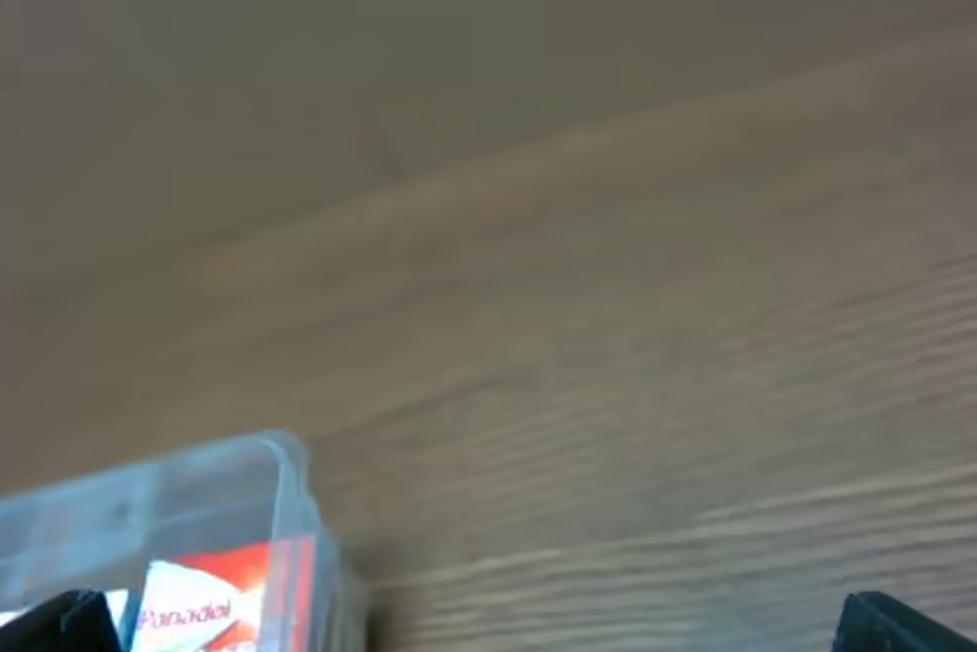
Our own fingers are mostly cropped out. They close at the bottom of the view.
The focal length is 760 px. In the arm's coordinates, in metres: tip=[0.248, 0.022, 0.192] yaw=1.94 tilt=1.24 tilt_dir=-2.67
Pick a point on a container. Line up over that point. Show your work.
Container: at (187, 527)
Where the gripper would land: below the image
Gap right in the image ≈ -0.172 m
Gap up in the image ≈ 0.140 m
Image right, in the arm's axes = (cos(yaw), sin(yaw)) = (cos(1.94), sin(1.94)) = (-0.361, 0.933)
Image up, in the arm's axes = (-sin(yaw), cos(yaw)) = (-0.933, -0.361)
Move = gap right × image right + gap up × image up = -0.172 × (-0.361, 0.933) + 0.140 × (-0.933, -0.361) = (-0.069, -0.211) m
Goal = tip + move = (0.248, 0.022) + (-0.069, -0.211) = (0.179, -0.189) m
Distance to move = √((-0.069)² + (-0.211)²) = 0.222 m
Lined up before moving (within 0.02 m)? 0.222 ≥ 0.02, so no
